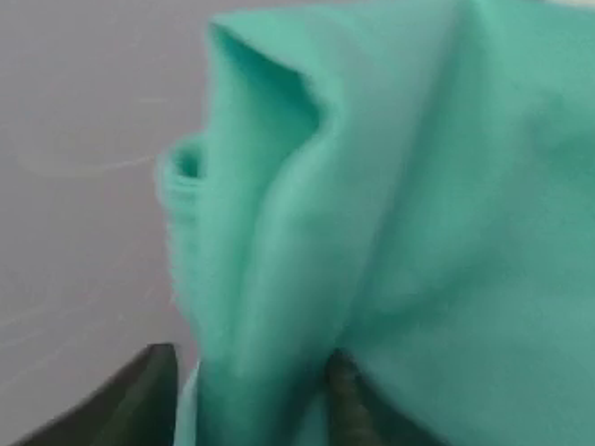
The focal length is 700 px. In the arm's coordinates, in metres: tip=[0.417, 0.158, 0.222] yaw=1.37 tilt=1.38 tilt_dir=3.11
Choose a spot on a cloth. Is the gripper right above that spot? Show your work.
Cloth: pixel (565, 221)
Going straight down, the gripper lands at: (249, 361)
Offset right in the image ≈ 0.050 m
Offset up in the image ≈ 0.044 m
Image right, in the arm's axes = (cos(yaw), sin(yaw)) = (cos(1.37), sin(1.37)) = (0.199, 0.980)
Image up, in the arm's axes = (-sin(yaw), cos(yaw)) = (-0.980, 0.199)
Move = offset right × image right + offset up × image up = 0.050 × (0.199, 0.980) + 0.044 × (-0.980, 0.199) = (-0.033, 0.058) m
New position = tip + move = (0.417, 0.158) + (-0.033, 0.058) = (0.384, 0.216) m
Length of the move = √((-0.033)² + 0.058²) = 0.067 m
Lined up (within 0.02 m)? 0.067 ≥ 0.02, so no
